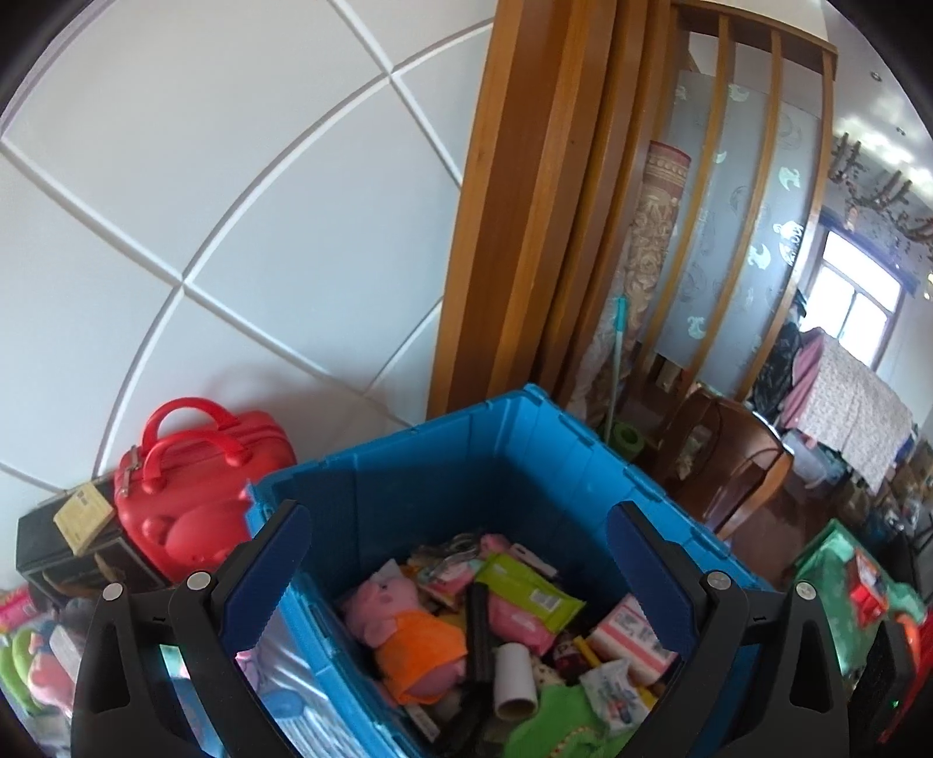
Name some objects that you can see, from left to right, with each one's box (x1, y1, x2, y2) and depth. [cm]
red handbag: [114, 397, 296, 583]; 35.0 cm
blue plastic bin: [248, 385, 766, 758]; 56.4 cm
pink plush pig: [345, 577, 466, 704]; 32.0 cm
green wipes package: [475, 554, 585, 634]; 44.6 cm
white cardboard tube: [493, 643, 538, 722]; 27.9 cm
pink white box: [587, 594, 676, 686]; 35.4 cm
wooden chair: [651, 388, 793, 539]; 84.7 cm

